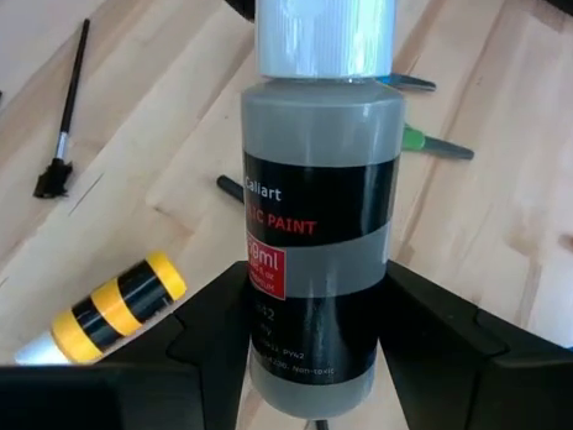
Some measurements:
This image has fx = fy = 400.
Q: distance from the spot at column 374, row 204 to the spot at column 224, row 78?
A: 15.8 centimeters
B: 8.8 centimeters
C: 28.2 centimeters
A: C: 28.2 centimeters
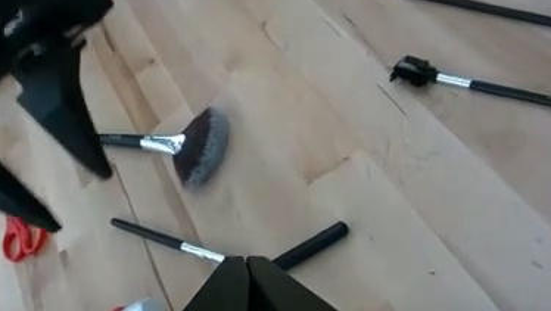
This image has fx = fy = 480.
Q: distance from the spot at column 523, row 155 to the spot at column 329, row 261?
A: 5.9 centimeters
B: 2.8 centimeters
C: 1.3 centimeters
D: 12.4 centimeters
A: D: 12.4 centimeters
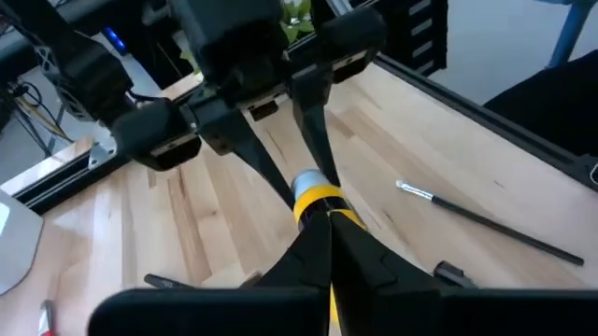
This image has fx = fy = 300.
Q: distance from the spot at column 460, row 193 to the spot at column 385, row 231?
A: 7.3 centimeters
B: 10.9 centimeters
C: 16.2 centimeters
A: A: 7.3 centimeters
